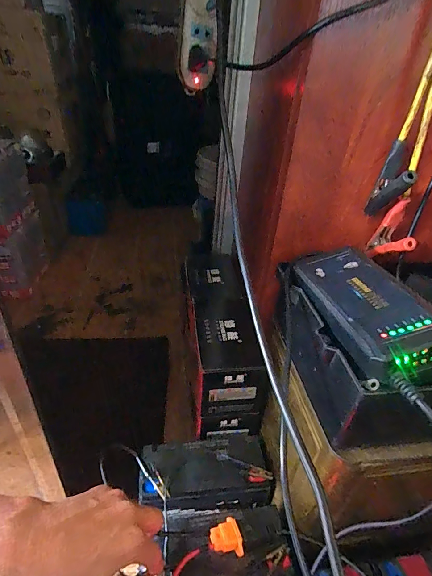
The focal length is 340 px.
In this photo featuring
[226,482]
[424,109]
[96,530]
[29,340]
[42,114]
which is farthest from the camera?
[42,114]

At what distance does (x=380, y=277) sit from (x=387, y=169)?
5.11 inches

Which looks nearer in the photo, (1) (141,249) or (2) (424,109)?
(2) (424,109)

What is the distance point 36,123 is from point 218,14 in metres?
0.727

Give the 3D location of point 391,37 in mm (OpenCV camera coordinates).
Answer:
(166, -237, 323)

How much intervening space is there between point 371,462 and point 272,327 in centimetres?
20.9

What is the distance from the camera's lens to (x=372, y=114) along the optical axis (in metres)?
0.365

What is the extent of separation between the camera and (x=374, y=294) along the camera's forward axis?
337 millimetres

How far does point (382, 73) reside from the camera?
1.118 ft

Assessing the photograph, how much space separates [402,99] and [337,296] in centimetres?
21.7

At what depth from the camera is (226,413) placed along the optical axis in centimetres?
51.2

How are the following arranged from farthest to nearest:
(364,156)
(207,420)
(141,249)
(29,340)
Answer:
1. (141,249)
2. (29,340)
3. (207,420)
4. (364,156)

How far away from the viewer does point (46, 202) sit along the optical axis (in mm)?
1022

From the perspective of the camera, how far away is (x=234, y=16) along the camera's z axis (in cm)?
47.7

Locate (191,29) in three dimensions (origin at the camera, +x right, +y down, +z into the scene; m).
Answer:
(-0.035, -0.365, 0.480)

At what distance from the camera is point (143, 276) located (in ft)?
3.589

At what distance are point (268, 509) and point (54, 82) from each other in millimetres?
1048

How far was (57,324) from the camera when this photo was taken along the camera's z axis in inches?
35.80

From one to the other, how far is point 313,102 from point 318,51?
0.043 m

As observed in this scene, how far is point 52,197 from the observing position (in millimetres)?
1038

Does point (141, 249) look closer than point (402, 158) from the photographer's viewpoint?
No

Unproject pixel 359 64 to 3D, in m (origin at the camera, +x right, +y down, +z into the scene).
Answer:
(0.141, -0.220, 0.334)
